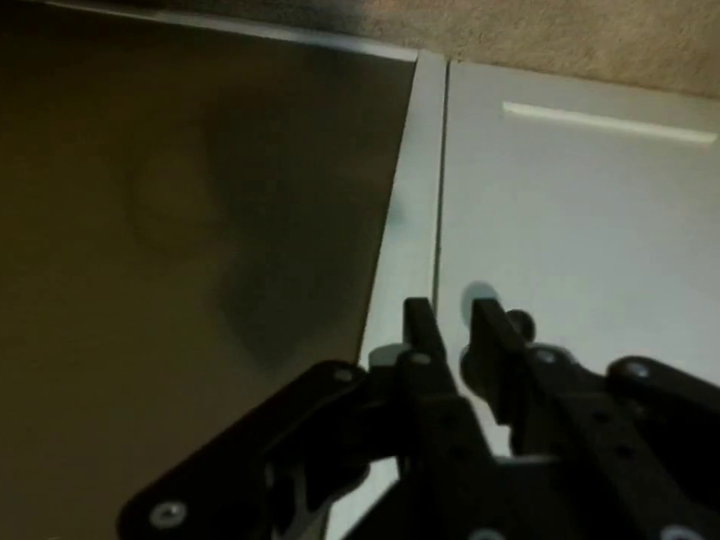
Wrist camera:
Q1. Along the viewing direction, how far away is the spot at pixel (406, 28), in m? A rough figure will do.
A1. 1.06 m

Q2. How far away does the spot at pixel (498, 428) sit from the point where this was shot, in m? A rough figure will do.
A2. 0.45 m

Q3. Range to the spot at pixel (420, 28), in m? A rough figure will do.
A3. 1.06 m

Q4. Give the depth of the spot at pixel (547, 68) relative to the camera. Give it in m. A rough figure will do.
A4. 1.08 m

